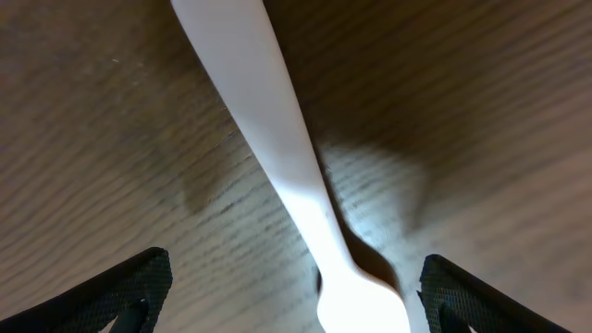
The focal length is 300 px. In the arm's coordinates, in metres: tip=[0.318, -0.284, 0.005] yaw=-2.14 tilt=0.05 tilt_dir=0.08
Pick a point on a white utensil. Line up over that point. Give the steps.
White utensil: pixel (227, 26)
Going straight down, the gripper lands at: (294, 239)
Offset right in the image ≈ -0.019 m
Offset up in the image ≈ 0.072 m
Image right, in the arm's axes = (cos(yaw), sin(yaw)) = (cos(-2.14), sin(-2.14)) = (-0.539, -0.842)
Image up, in the arm's axes = (-sin(yaw), cos(yaw)) = (0.842, -0.539)
Move = offset right · image right + offset up · image up = -0.019 · (-0.539, -0.842) + 0.072 · (0.842, -0.539) = (0.071, -0.023) m
New position = tip + move = (0.318, -0.284) + (0.071, -0.023) = (0.389, -0.307) m
Length of the move = √(0.071² + (-0.023)²) = 0.075 m
Lined up to begin with (within 0.02 m)? 0.075 ≥ 0.02, so no
